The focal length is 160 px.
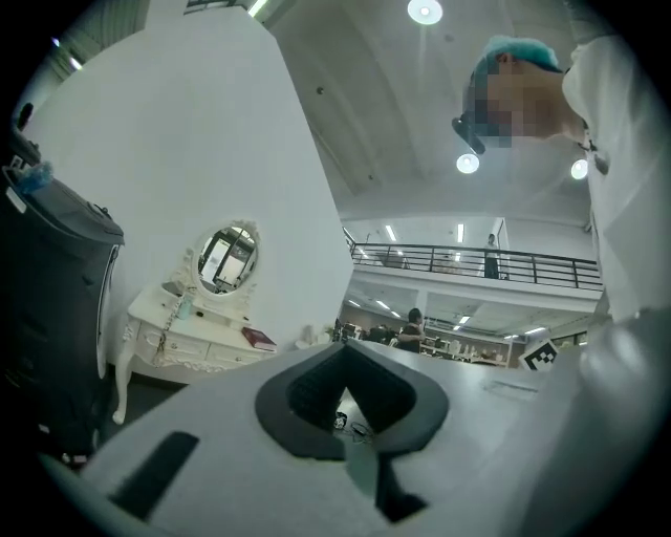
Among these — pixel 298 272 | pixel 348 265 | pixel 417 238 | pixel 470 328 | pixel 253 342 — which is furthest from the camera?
pixel 417 238

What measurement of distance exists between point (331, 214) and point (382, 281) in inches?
105.00

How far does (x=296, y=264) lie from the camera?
165.4cm

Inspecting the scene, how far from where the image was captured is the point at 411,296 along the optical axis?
13.391 ft

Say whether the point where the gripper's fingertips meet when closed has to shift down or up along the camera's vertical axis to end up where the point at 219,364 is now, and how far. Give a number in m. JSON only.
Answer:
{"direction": "down", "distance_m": 0.554}

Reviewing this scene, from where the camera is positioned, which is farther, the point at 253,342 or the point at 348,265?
the point at 348,265

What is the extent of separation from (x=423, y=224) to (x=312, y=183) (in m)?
4.697

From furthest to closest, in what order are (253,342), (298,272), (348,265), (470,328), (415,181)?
(415,181) > (470,328) > (348,265) > (298,272) > (253,342)

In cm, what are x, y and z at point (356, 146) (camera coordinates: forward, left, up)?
(422.8, -59.0, 374.9)

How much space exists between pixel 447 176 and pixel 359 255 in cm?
377.0

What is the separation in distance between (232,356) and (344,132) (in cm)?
563.5

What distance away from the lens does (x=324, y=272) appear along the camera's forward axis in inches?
79.87

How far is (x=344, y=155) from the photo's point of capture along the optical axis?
4.641 m

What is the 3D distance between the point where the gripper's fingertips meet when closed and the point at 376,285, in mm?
4477

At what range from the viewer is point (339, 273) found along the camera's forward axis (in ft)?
7.513

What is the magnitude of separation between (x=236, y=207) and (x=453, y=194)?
550.3 cm

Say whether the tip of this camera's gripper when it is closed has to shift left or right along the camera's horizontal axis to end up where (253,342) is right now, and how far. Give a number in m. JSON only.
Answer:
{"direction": "left", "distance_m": 0.589}

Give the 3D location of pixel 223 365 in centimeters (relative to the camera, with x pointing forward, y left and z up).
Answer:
(77.6, 71.7, -62.2)

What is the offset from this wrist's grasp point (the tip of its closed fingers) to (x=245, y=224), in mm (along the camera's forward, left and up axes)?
(1083, 775, 402)

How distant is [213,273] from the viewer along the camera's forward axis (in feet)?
3.506

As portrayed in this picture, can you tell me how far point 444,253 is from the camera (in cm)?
371.1

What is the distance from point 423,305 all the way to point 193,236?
397.7 centimetres

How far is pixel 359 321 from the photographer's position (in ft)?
19.278

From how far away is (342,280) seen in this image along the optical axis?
7.799 ft

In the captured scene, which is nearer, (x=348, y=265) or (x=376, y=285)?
(x=348, y=265)

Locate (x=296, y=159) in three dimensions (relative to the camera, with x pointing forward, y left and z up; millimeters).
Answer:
(1479, 445, 1141)

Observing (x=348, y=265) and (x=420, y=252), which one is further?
(x=420, y=252)
